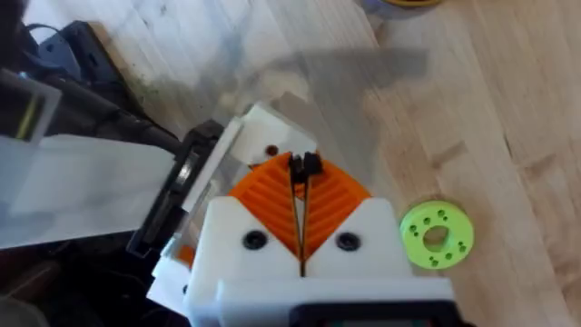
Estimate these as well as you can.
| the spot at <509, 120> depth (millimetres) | 404 |
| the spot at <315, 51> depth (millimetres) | 392 |
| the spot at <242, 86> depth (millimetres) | 403 |
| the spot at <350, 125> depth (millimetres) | 409 |
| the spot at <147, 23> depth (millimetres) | 393 |
